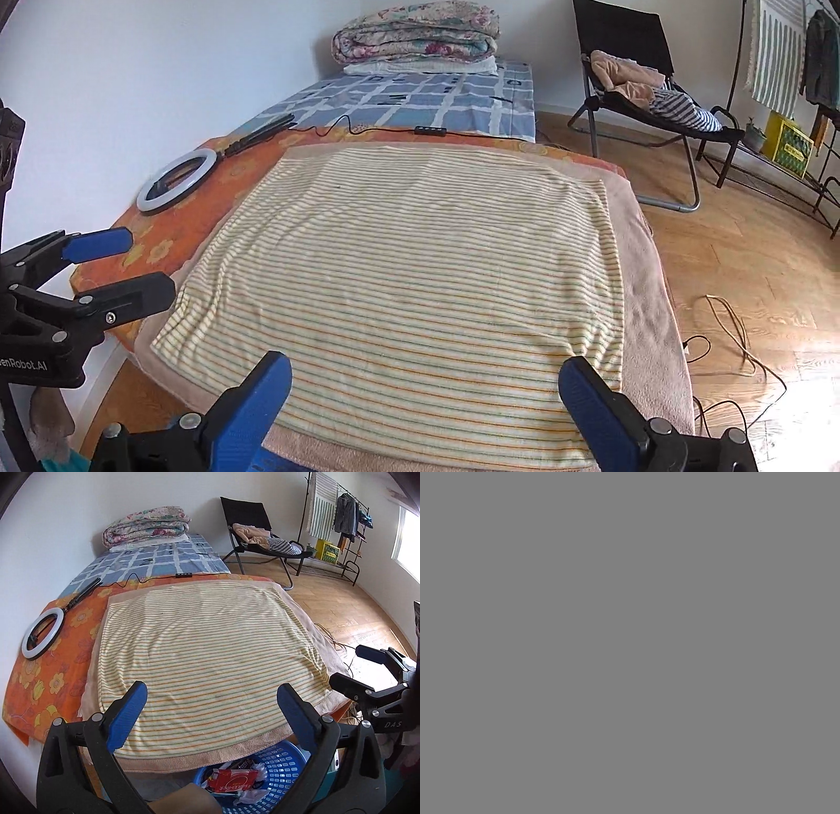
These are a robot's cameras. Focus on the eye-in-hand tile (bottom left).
[request] Between point (115,743) and point (226,598), which is at greater depth?
Options: point (115,743) | point (226,598)
[reply] point (226,598)
[request] Between point (110,610) and point (101,686), which is at greater depth?
Options: point (101,686) | point (110,610)
[reply] point (110,610)
[request] Between point (283,577) and point (118,708), which is at greater depth?
Options: point (283,577) | point (118,708)
[reply] point (283,577)
[request] Work out how far point (308,567) is from the camera's viewpoint.
Options: 134.2 inches | 72.4 inches
[reply] 72.4 inches
[request] What's the distance between point (101,686) and point (226,598)?
Options: 16.6 inches | 29.1 inches | 51.1 inches | 9.5 inches
[reply] 16.6 inches
